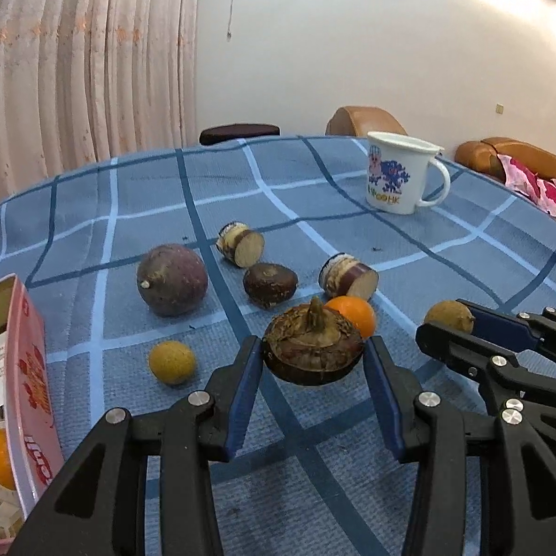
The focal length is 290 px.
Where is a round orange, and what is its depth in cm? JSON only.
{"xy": [353, 309], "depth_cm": 16.8}
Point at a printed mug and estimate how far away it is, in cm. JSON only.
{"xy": [400, 160], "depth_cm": 31.8}
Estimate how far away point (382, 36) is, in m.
1.781
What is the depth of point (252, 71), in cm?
201.7
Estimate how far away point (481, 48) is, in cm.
168.1
